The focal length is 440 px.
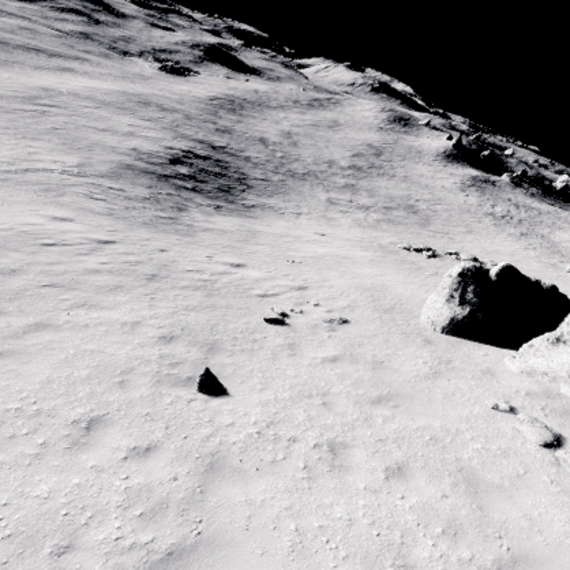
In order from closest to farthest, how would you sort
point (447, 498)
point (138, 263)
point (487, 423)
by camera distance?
point (447, 498), point (487, 423), point (138, 263)

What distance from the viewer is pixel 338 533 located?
5.87 metres

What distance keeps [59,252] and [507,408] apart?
14.2m

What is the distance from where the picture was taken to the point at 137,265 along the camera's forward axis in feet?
50.6

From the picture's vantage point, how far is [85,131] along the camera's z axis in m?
36.8

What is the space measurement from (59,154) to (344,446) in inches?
1156

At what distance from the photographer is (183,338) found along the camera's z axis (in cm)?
1082

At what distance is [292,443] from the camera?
25.1 ft

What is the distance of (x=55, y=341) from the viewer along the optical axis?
9.29 meters

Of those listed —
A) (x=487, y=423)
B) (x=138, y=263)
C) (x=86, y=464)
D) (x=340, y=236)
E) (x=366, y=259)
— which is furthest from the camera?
(x=340, y=236)

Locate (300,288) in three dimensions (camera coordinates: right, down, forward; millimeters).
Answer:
(550, 180, 17544)

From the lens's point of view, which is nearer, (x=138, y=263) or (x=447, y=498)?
(x=447, y=498)

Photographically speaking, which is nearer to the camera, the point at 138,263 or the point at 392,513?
the point at 392,513

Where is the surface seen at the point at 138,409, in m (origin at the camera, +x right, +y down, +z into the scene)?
(-2.70, 2.29, 7.66)

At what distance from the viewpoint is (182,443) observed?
7046 millimetres

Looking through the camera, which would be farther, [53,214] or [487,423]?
[53,214]

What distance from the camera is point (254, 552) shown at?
534 cm

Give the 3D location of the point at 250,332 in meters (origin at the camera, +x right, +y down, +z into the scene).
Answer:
(-1.02, 1.34, 12.13)

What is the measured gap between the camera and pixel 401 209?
2346 inches

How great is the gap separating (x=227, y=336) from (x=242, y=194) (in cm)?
2979

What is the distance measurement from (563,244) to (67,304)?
198ft

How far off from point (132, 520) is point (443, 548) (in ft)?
13.7

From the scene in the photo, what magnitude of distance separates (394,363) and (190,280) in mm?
7674
